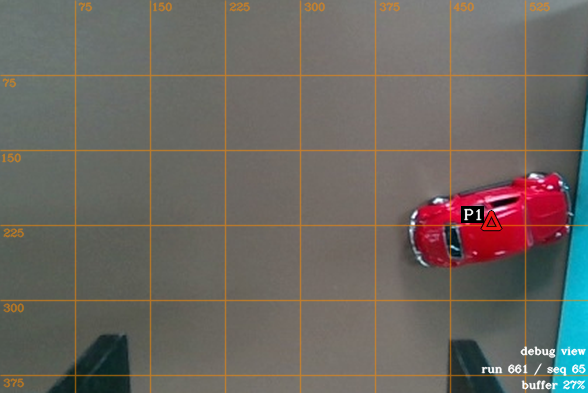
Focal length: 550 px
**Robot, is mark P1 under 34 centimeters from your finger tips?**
yes

